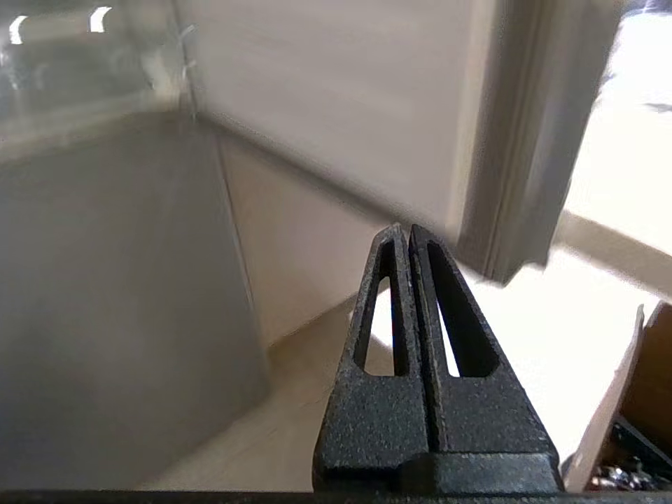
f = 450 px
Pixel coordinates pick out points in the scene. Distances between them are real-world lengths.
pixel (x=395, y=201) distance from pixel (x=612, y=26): 205mm
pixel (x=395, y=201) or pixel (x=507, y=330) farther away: Pixel (x=507, y=330)
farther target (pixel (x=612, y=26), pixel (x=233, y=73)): Pixel (x=233, y=73)
